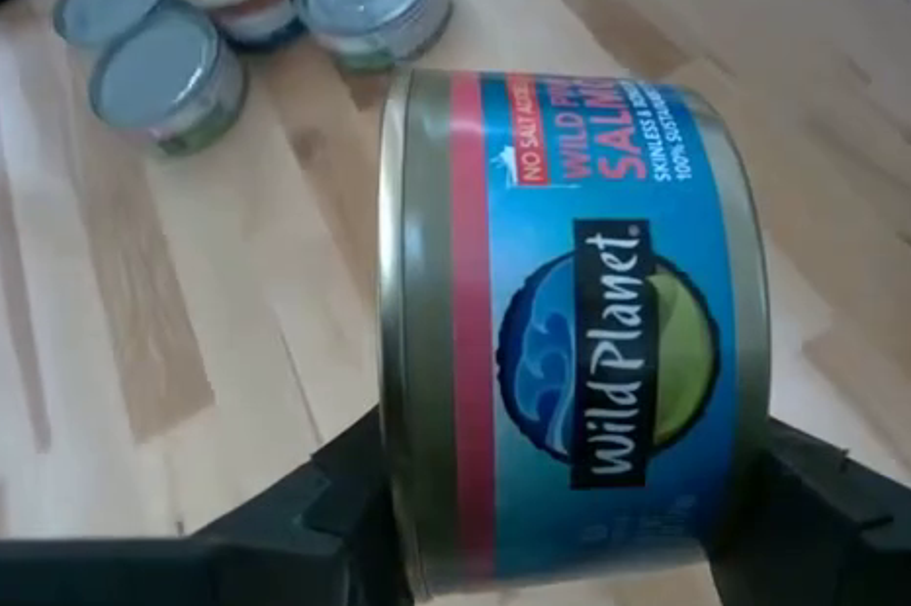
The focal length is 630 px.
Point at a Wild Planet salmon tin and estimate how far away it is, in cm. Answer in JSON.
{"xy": [577, 333], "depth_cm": 7.2}
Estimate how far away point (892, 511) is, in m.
0.063
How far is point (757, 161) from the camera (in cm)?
29.5
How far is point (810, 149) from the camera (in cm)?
29.1
